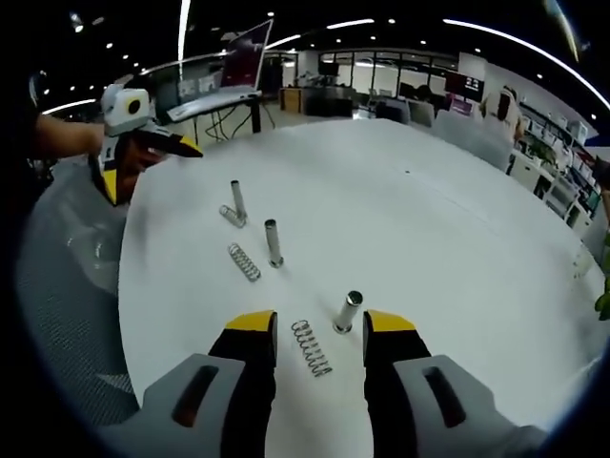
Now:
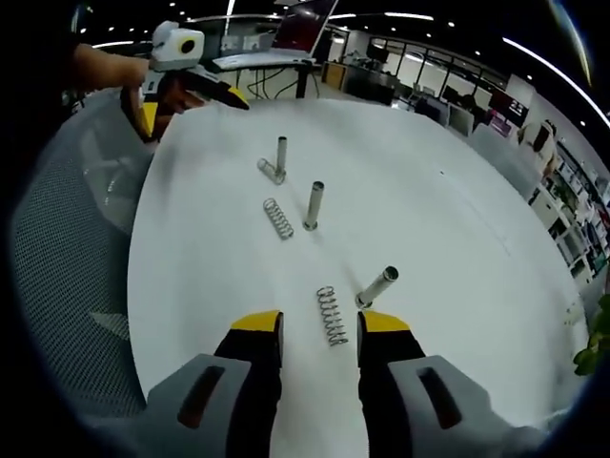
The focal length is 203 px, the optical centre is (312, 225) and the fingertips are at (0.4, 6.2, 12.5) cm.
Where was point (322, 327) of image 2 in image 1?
[303, 359]
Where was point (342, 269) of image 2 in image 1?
[314, 299]
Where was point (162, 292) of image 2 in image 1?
[154, 347]
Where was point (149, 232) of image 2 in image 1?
[133, 292]
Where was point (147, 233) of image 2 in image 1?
[131, 293]
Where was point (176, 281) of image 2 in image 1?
[164, 335]
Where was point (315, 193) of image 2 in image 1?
[269, 231]
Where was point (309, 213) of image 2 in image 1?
[271, 251]
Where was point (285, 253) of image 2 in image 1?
[255, 294]
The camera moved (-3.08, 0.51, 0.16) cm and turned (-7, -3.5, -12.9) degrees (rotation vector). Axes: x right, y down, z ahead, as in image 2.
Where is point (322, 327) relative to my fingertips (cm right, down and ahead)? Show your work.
In image 1: (303, 359)
Lens distortion: too large to triangulate
Depth by eye: about 15.8 cm
Right of the camera: about 0.9 cm
Down from the camera: about 8.7 cm
From the fingertips = (right, down, depth) - fingertips = (0.9, 8.7, 15.8) - (0.4, 6.2, 12.5) = (0.5, 2.5, 3.3) cm
Between the fingers? no
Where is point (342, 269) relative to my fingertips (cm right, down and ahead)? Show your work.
In image 1: (314, 299)
Lens distortion: too large to triangulate
Depth by eye: about 19.9 cm
Right of the camera = (x - centre x) * depth / focal length = (342 - 312) * 19.9 / 203 = 2.9 cm
Down from the camera = (y - centre y) * depth / focal length = (269 - 225) * 19.9 / 203 = 4.3 cm
From the fingertips = (right, down, depth) - fingertips = (2.9, 4.3, 19.9) - (0.4, 6.2, 12.5) = (2.5, -1.9, 7.4) cm
Between the fingers? no
